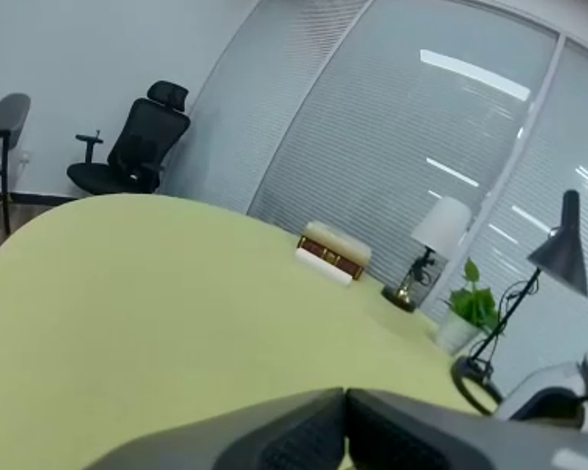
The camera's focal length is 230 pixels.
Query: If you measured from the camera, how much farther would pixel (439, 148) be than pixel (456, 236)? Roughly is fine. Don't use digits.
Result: twenty-nine centimetres
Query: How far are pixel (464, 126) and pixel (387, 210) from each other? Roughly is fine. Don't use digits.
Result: fifty-three centimetres
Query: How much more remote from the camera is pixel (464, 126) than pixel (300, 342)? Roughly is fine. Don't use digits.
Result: fifty-six centimetres
